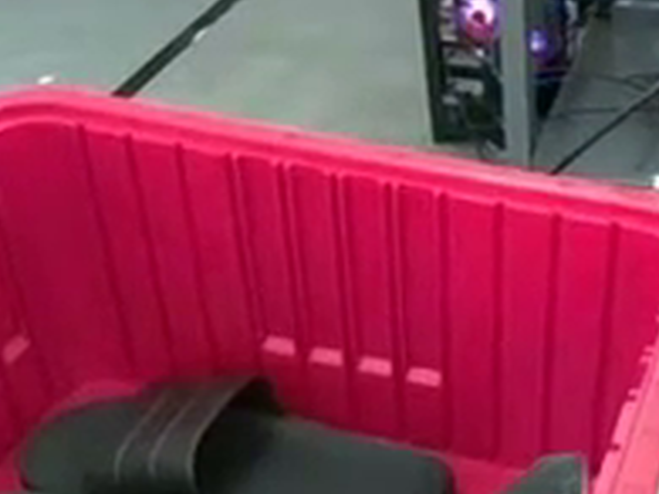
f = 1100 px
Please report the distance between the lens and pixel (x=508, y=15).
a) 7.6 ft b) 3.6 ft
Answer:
a
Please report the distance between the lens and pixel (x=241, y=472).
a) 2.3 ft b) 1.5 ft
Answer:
a
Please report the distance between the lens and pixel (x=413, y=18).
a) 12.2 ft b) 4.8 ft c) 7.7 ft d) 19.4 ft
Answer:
a
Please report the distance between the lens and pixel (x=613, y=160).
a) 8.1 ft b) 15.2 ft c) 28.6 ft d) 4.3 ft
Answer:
a
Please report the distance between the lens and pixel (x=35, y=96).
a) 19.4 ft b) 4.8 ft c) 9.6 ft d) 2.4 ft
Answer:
d
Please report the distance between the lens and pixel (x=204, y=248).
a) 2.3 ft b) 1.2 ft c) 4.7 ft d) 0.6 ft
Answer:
a
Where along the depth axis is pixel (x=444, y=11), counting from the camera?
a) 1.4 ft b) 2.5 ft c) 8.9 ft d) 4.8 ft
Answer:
c
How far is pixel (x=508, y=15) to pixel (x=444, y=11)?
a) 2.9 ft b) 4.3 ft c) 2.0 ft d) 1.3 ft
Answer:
d
